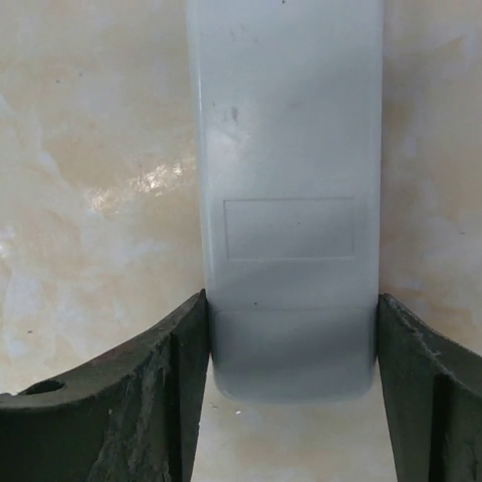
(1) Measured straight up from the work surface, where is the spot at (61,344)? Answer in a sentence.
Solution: It's 0.0 inches up.
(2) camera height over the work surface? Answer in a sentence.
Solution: It's 5.6 inches up.
